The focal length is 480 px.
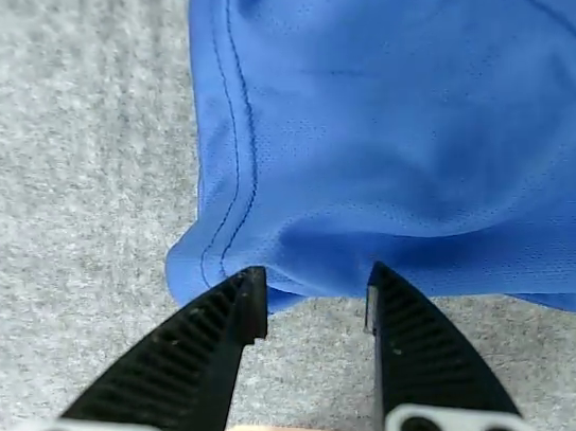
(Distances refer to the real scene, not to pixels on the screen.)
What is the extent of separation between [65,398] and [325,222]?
190 millimetres

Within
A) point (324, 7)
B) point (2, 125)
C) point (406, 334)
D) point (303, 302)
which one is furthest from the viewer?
point (303, 302)

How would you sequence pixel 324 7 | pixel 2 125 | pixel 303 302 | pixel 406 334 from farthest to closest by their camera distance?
1. pixel 303 302
2. pixel 2 125
3. pixel 324 7
4. pixel 406 334

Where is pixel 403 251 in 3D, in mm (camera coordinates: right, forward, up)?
(39, 163, -12)

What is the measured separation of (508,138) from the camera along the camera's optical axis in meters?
0.160

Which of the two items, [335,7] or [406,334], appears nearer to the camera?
[406,334]

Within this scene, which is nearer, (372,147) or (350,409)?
(372,147)

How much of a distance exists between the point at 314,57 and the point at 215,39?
0.030 meters

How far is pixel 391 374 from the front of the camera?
0.091 meters

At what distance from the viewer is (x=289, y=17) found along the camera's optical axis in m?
0.141

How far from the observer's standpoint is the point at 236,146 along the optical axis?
15.7cm

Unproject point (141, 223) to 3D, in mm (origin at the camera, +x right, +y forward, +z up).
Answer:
(-59, 193, -3)

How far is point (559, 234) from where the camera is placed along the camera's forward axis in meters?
0.168

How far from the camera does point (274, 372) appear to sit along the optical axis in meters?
0.242

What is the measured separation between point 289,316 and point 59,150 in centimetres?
11.8

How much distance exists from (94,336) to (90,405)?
15.9 cm

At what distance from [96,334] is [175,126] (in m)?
0.117

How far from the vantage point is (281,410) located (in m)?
0.259

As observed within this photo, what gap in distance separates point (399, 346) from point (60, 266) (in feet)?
0.525

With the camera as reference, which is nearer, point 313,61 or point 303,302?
point 313,61

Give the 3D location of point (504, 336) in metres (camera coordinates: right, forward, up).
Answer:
(0.101, 0.229, -0.056)

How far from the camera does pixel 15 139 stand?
0.173 metres

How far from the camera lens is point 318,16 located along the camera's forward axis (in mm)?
141
